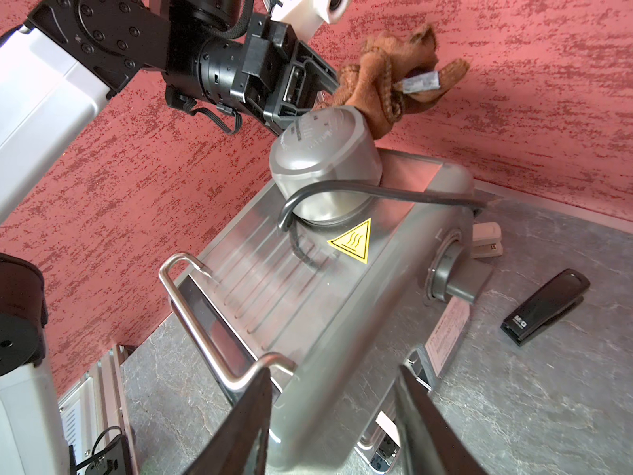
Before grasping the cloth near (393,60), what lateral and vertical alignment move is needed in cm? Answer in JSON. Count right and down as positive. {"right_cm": 4.6, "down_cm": -10.6}
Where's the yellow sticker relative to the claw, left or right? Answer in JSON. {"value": "right"}
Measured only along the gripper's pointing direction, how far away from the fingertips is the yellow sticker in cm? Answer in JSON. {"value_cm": 9.0}
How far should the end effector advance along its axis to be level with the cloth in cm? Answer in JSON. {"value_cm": 16.7}
